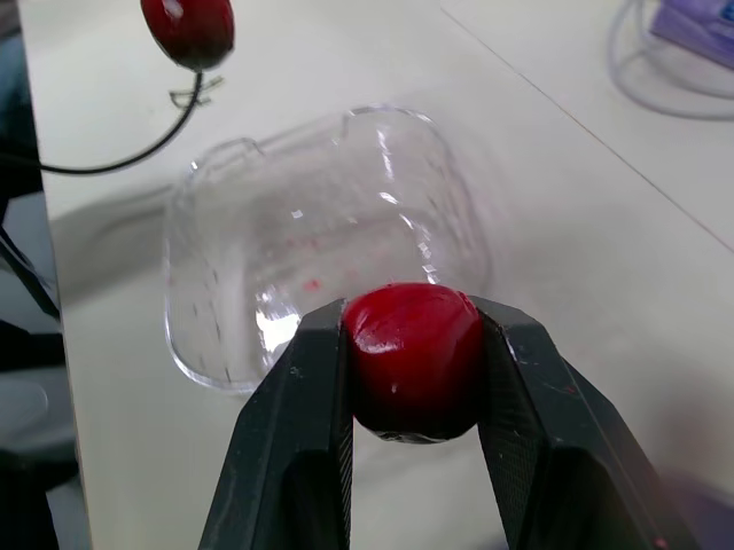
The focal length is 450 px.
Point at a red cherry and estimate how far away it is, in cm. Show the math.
Position in the image: (416, 348)
Edge pixels: (410, 283), (418, 442)
Apparent span = sqrt((418 - 410)^2 + (442 - 283)^2) = 159 px
Actual span: about 2.8 cm
Depth = focal length * actual span / apparent span = 450 * 2.8 / 159 = 7.9 cm
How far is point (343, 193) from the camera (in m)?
0.312
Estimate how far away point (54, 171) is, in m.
0.377
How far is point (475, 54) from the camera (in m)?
0.382
